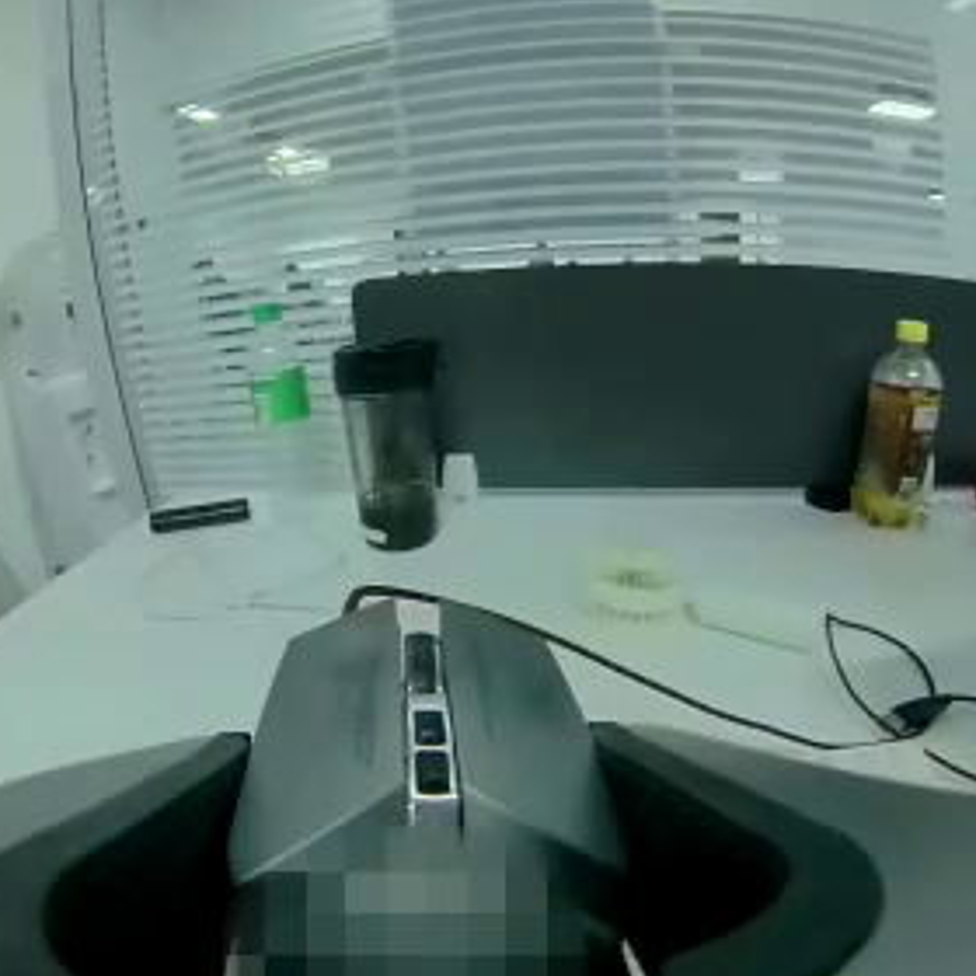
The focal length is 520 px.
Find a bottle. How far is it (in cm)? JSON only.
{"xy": [277, 378], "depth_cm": 51.9}
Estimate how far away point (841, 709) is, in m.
0.252
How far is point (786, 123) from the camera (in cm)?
44.1
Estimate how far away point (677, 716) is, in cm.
27.6
